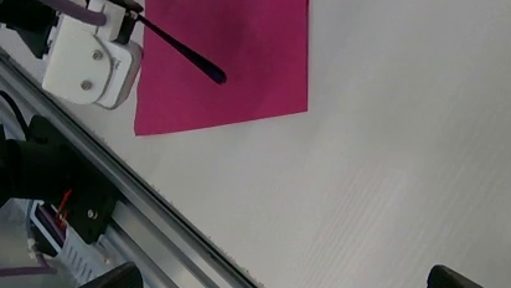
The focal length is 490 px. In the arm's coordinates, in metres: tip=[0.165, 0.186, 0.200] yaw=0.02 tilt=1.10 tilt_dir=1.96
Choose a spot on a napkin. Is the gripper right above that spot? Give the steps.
Napkin: pixel (239, 15)
Spot straight below the gripper: (461, 269)
Gap right in the picture ~ -0.178 m
Gap up in the picture ~ 0.217 m
Picture right, in the arm's axes = (cos(yaw), sin(yaw)) = (cos(0.02), sin(0.02)) = (1.000, 0.020)
Picture up, in the arm's axes = (-sin(yaw), cos(yaw)) = (-0.020, 1.000)
Move = gap right * picture right + gap up * picture up = -0.178 * (1.000, 0.020) + 0.217 * (-0.020, 1.000) = (-0.182, 0.213) m
Goal = tip + move = (0.165, 0.186) + (-0.182, 0.213) = (-0.017, 0.399) m
Length of the move = sqrt((-0.182)**2 + 0.213**2) = 0.280 m
Lined up (within 0.02 m)? 0.280 >= 0.02, so no
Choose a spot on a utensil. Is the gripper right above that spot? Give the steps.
Utensil: pixel (177, 46)
Spot straight below the gripper: (461, 269)
Gap right in the picture ~ -0.234 m
Gap up in the picture ~ 0.197 m
Picture right, in the arm's axes = (cos(yaw), sin(yaw)) = (cos(0.02), sin(0.02)) = (1.000, 0.020)
Picture up, in the arm's axes = (-sin(yaw), cos(yaw)) = (-0.020, 1.000)
Move = gap right * picture right + gap up * picture up = -0.234 * (1.000, 0.020) + 0.197 * (-0.020, 1.000) = (-0.238, 0.192) m
Goal = tip + move = (0.165, 0.186) + (-0.238, 0.192) = (-0.073, 0.378) m
Length of the move = sqrt((-0.238)**2 + 0.192**2) = 0.306 m
Lined up (within 0.02 m)? 0.306 >= 0.02, so no
